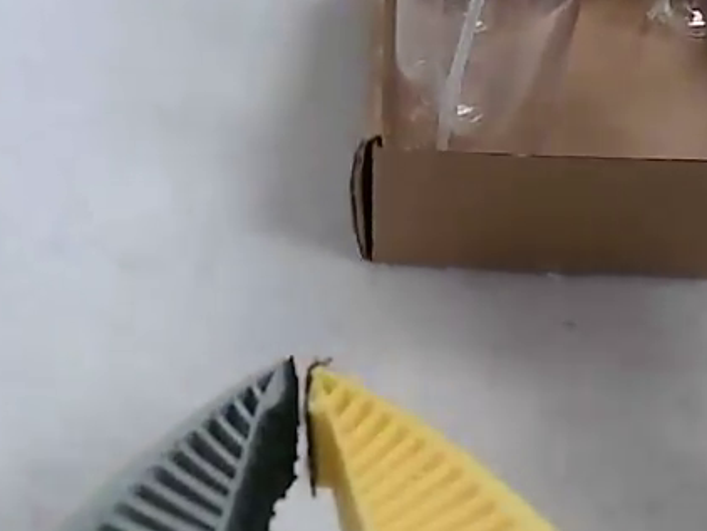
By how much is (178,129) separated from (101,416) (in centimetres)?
11.5

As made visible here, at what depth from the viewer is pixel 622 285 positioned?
238 mm

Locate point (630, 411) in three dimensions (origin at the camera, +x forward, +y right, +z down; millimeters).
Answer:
(212, 77, 40)

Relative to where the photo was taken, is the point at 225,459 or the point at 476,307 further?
the point at 476,307

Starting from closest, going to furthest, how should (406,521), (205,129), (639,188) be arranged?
(406,521)
(639,188)
(205,129)

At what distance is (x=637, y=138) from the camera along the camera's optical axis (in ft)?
0.913

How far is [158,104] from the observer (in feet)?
0.970

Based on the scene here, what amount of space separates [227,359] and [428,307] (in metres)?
0.064

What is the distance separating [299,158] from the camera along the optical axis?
27.5 centimetres

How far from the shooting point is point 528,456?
0.674ft

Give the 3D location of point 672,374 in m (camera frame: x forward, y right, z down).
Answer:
(0.218, 0.091, 0.031)

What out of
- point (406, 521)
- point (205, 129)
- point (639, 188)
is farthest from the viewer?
point (205, 129)

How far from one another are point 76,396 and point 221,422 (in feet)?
0.424

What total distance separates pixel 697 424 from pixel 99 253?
19.1 centimetres

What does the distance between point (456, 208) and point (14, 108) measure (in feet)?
0.619

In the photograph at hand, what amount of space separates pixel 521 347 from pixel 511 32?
93mm

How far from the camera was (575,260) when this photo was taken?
234 millimetres

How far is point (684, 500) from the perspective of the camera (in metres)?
0.198

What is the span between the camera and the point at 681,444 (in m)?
0.206

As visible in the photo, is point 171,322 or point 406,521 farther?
point 171,322

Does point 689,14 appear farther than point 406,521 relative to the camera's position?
Yes

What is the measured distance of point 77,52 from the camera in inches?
12.42

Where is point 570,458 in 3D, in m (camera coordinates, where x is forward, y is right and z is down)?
(0.205, 0.058, 0.051)
